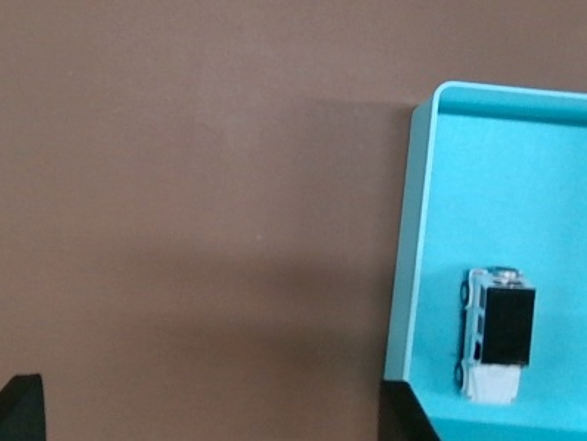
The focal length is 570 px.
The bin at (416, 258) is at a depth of 0.46 m.
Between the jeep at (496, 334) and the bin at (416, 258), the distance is 0.12 m.
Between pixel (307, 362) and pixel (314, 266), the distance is 0.09 m.
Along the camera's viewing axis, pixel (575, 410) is 0.58 m out.
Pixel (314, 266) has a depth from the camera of 0.55 m.
